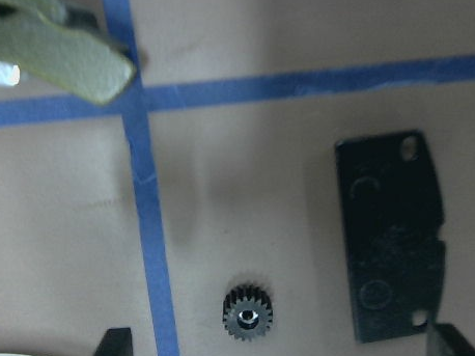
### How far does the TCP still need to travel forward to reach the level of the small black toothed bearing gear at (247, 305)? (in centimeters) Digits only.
4.2

